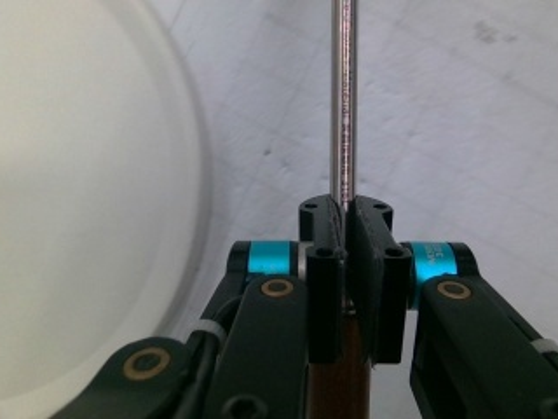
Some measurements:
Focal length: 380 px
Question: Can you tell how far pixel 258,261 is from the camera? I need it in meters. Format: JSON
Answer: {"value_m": 0.074}

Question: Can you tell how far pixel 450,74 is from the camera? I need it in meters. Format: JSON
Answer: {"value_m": 0.140}

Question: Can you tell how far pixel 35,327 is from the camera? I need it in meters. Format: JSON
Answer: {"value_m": 0.154}

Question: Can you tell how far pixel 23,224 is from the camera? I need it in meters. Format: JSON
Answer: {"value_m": 0.153}

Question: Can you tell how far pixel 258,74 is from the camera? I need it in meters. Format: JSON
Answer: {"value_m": 0.148}

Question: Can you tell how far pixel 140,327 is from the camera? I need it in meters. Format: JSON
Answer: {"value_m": 0.149}

